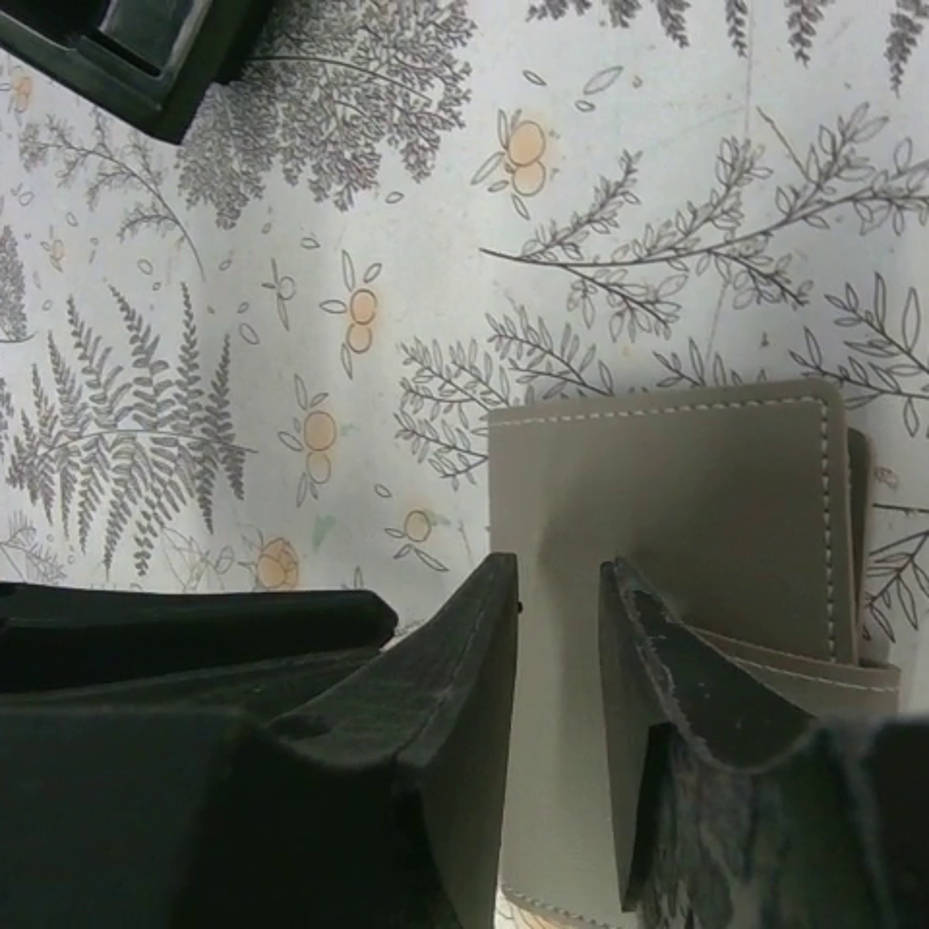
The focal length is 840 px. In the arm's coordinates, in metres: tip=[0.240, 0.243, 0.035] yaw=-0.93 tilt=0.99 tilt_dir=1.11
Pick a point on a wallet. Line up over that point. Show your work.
Wallet: pixel (693, 482)
Going straight down, the gripper lands at: (594, 568)
Error right in the image: about 0.020 m
Error up in the image: about 0.016 m
Image right, in the arm's axes = (cos(yaw), sin(yaw)) = (cos(-0.93), sin(-0.93)) = (0.598, -0.802)
Image up, in the arm's axes = (-sin(yaw), cos(yaw)) = (0.802, 0.598)
Move = error right * image right + error up * image up = 0.020 * (0.598, -0.802) + 0.016 * (0.802, 0.598) = (0.025, -0.006) m
Goal = tip + move = (0.240, 0.243) + (0.025, -0.006) = (0.265, 0.237) m
Distance to move = sqrt(0.025^2 + (-0.006)^2) = 0.026 m
Lined up to begin with (within 0.02 m)? 0.026 >= 0.02, so no
